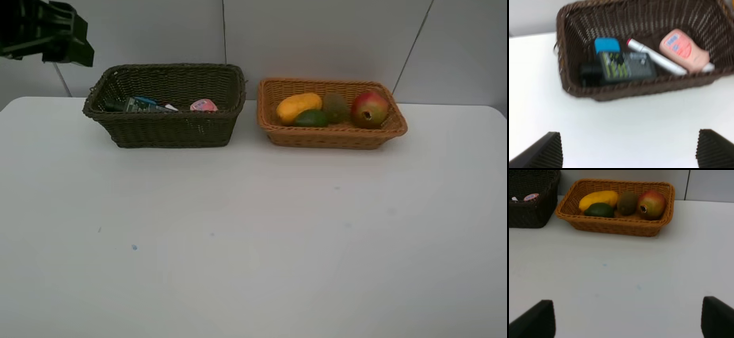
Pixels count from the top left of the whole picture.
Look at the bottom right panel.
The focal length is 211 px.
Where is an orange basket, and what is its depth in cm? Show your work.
Location: (614, 228)
Edges: (558, 204), (673, 210)
Apparent span = √((673 − 558)² + (210 − 204)²) = 115 px
True span ≈ 29.8 cm
Distance = focal length × true span ÷ apparent span = 211 × 29.8 ÷ 115 = 54.7 cm
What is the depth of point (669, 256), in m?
0.503
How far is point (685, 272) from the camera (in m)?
0.469
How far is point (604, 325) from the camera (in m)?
0.397
